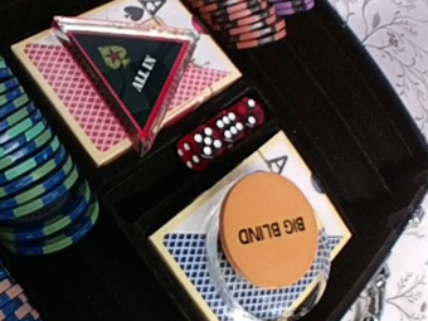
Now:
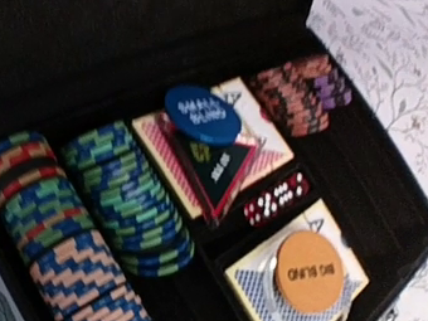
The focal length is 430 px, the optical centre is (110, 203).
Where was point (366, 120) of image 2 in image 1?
[335, 29]
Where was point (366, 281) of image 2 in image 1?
[348, 235]
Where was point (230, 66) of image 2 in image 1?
out of view
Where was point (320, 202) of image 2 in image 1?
[281, 133]
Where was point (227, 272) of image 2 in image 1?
[152, 238]
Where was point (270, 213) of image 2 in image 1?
[212, 152]
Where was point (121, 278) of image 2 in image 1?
out of view
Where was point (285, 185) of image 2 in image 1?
[231, 115]
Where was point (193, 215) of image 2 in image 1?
[99, 163]
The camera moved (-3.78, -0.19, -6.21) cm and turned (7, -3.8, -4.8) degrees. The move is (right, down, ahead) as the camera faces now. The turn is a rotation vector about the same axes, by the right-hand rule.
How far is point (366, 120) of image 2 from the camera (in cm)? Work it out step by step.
In image 1: (335, 29)
Lens distortion: too large to triangulate
Depth by eye ~ 28.9 cm
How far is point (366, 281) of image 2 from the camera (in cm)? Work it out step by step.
In image 1: (348, 235)
Lens distortion: too large to triangulate
Depth by eye ~ 24.3 cm
